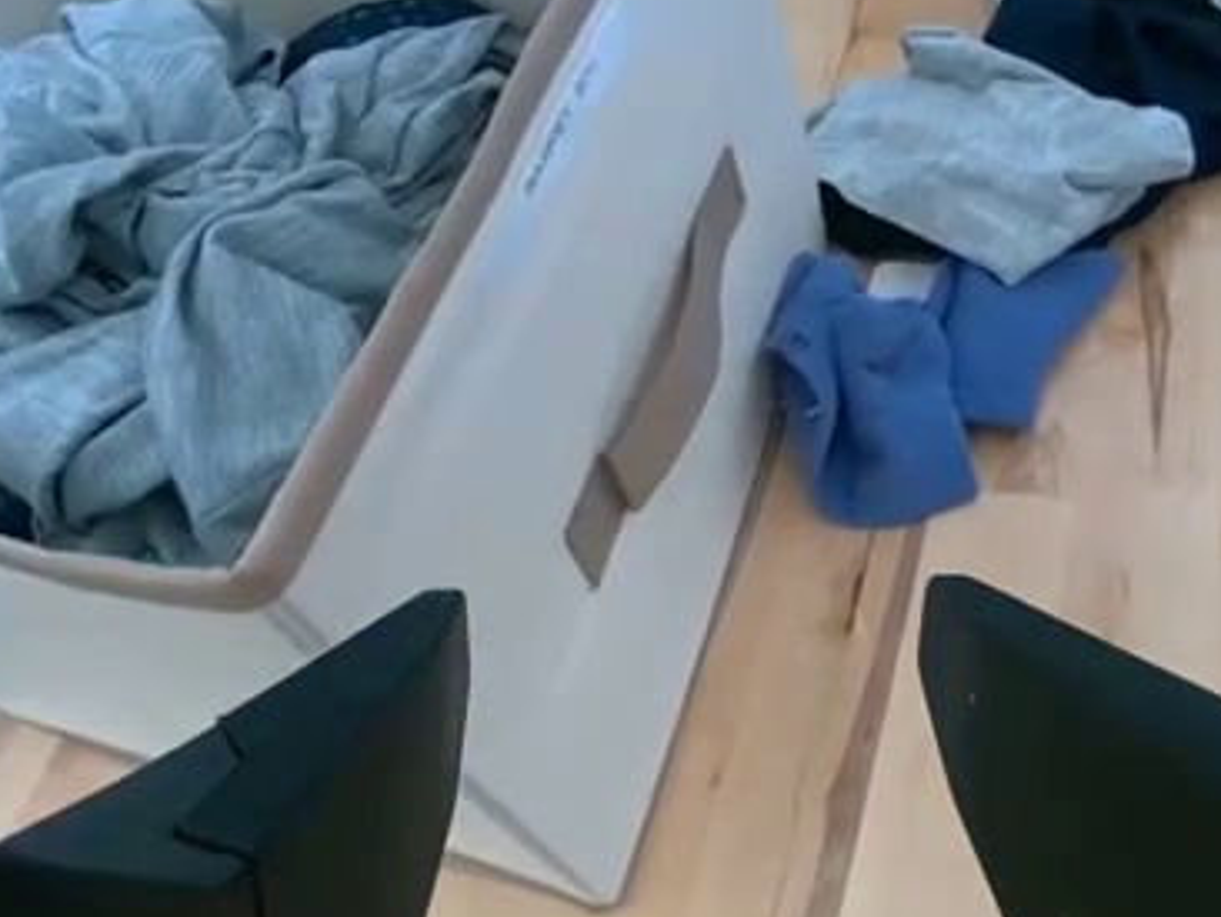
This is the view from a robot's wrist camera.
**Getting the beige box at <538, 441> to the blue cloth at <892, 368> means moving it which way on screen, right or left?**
right

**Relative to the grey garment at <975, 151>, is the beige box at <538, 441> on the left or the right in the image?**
left

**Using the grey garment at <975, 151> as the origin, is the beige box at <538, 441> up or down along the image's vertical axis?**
down

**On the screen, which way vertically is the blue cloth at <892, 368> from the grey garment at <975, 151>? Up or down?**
down

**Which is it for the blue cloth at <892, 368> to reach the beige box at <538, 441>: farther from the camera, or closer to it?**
closer

